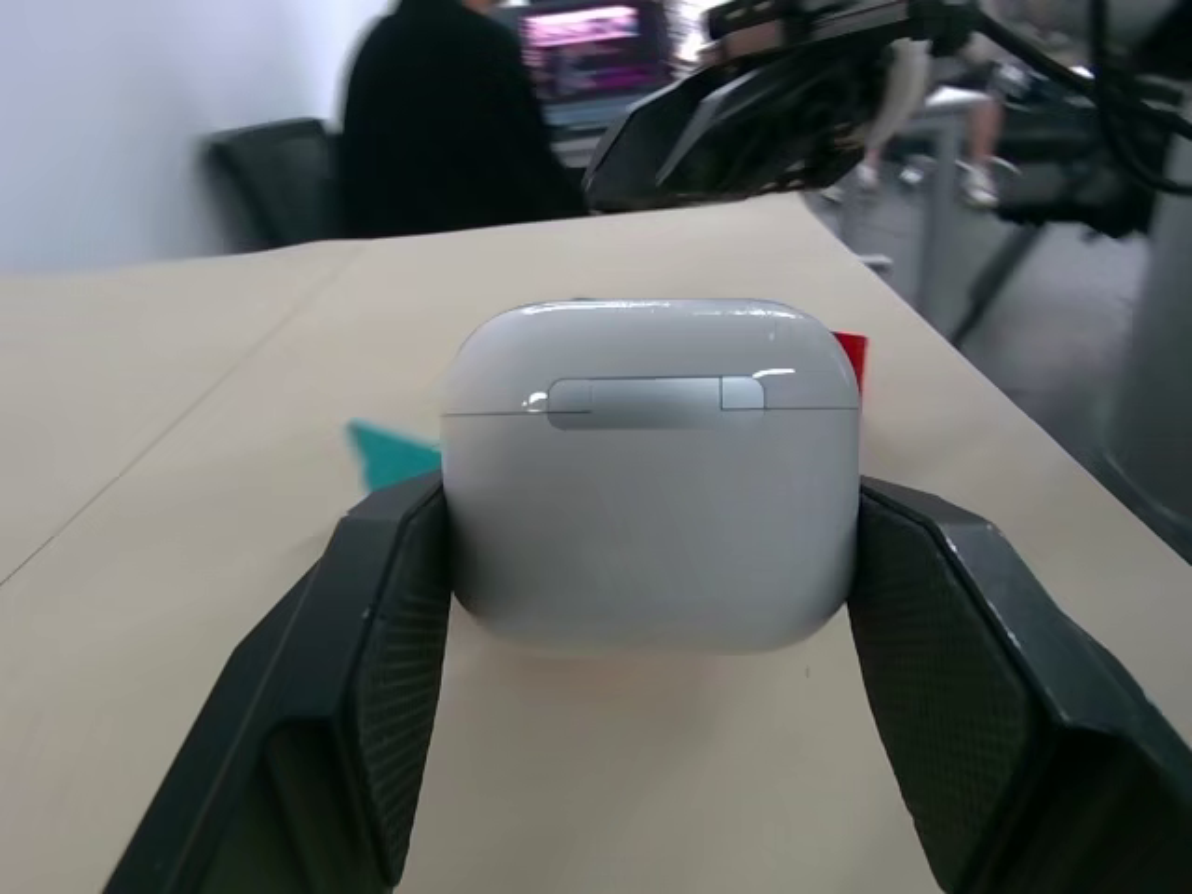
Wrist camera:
I'd like to know the width of the white case.
Answer:
1.9 inches
What depth does the camera see the white case at?
Answer:
Around 3.3 inches.
